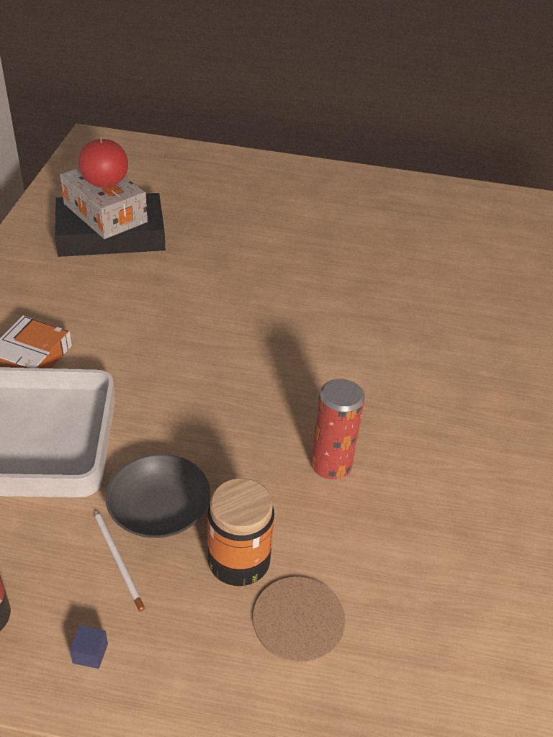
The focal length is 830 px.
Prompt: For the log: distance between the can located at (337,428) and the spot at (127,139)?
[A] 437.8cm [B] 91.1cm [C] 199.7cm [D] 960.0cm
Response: B

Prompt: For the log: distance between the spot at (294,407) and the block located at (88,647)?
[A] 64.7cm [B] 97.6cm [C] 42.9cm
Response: C

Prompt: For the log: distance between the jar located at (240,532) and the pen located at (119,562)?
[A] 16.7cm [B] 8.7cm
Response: A

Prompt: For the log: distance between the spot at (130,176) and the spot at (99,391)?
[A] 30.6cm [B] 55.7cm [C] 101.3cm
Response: B

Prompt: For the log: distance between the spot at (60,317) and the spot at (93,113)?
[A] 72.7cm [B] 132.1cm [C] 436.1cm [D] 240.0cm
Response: D

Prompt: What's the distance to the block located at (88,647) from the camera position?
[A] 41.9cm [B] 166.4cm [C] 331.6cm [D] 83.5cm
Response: D

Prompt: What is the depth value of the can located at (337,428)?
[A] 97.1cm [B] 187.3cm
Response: A

